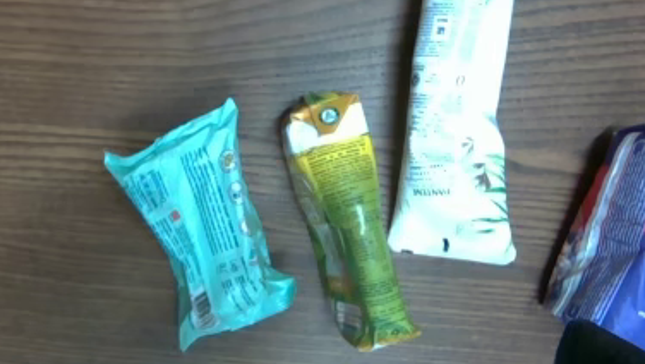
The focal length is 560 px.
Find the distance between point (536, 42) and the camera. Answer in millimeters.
359 mm

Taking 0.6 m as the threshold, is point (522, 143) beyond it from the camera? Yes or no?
no

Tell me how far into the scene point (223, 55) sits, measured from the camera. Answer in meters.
0.339 m

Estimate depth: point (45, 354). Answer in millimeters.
336 mm

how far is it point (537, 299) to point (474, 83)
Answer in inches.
5.7 in

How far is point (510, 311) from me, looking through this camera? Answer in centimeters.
36.5 cm

